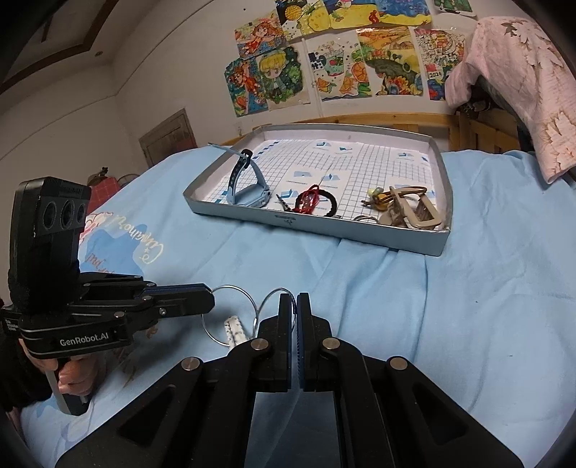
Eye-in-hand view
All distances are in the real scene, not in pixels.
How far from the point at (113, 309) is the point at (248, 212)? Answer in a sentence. distance from the point at (248, 212) to the point at (113, 309) is roughly 18.1 centimeters
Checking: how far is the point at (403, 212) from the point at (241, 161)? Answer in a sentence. The estimated distance from the point at (241, 161) to the point at (403, 212) is 19.2 centimeters.
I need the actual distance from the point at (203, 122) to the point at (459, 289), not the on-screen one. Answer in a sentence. A straight line from the point at (203, 122) to the point at (459, 289) would be 164.7 centimeters long.
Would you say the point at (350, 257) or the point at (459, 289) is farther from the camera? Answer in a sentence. Between the point at (350, 257) and the point at (459, 289), the more distant from the lens is the point at (350, 257).
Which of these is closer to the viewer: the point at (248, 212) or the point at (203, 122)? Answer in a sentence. In the depth comparison of the point at (248, 212) and the point at (203, 122), the closer one is the point at (248, 212).
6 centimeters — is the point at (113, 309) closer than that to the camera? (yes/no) no
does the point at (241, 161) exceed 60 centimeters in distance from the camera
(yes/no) no
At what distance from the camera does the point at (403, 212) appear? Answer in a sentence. The point at (403, 212) sits 18.2 centimeters from the camera.
